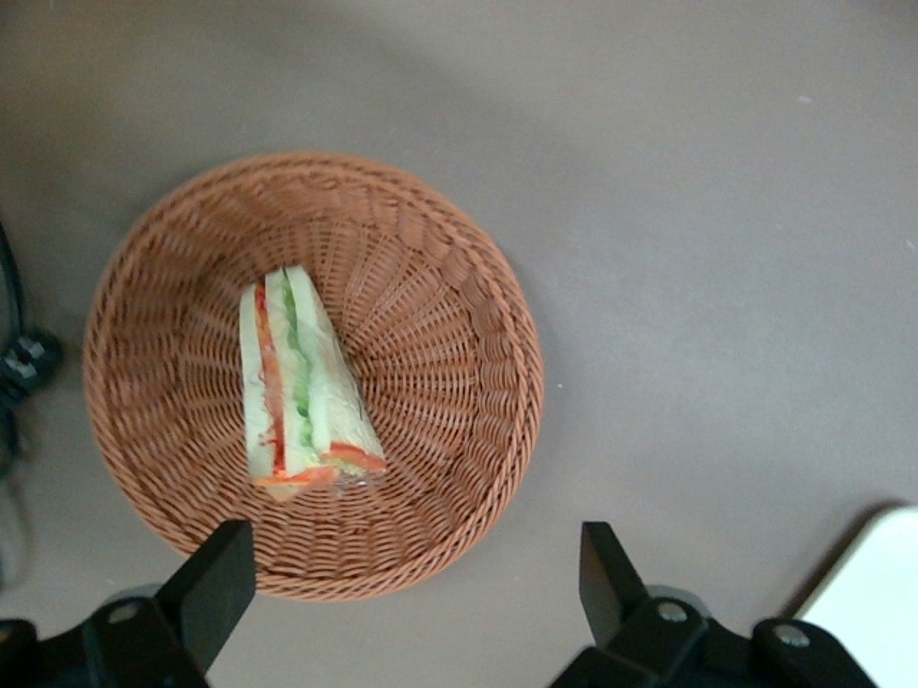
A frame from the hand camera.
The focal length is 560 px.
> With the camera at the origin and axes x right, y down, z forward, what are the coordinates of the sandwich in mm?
(-90, 19, 307)
